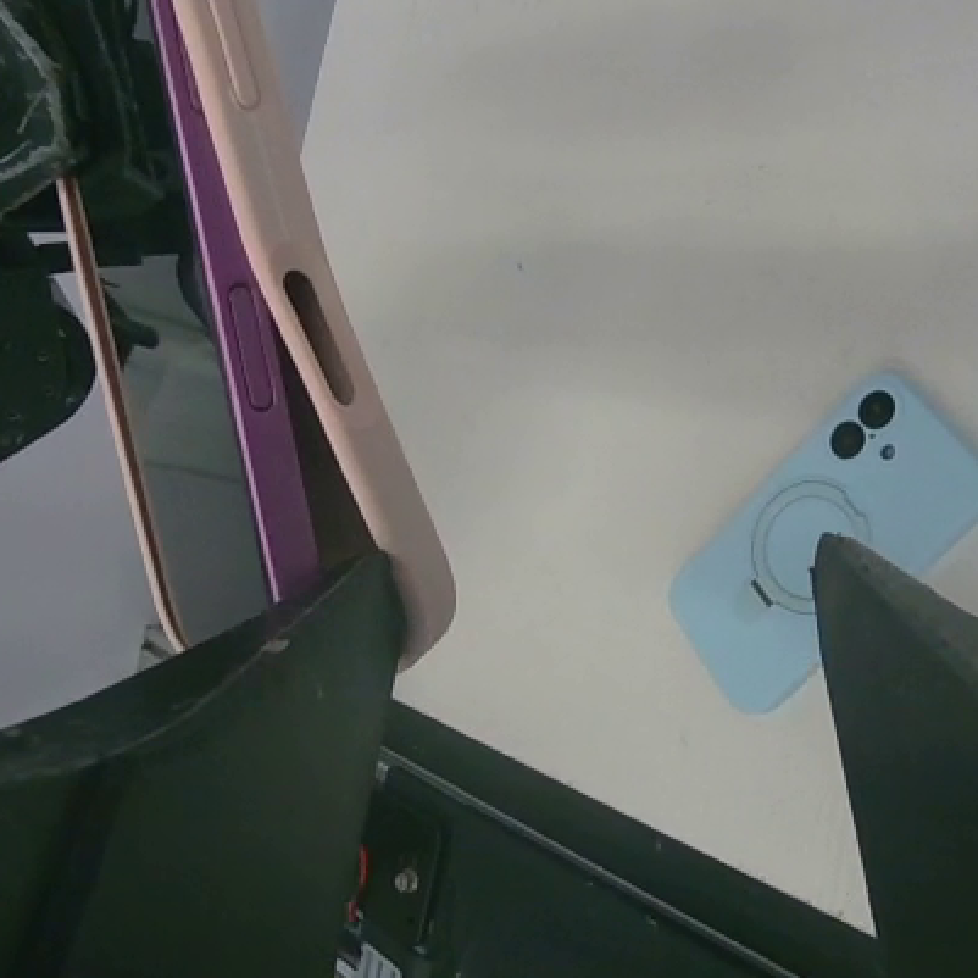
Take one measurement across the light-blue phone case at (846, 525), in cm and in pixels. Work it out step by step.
Actual span ≈ 14.9 cm
Opposite edges: (707, 665), (947, 425)
Apparent span = √((947 − 707)² + (665 − 425)²) = 339 px
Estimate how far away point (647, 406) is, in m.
0.483
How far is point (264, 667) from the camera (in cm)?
9.4
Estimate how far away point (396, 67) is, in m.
0.685
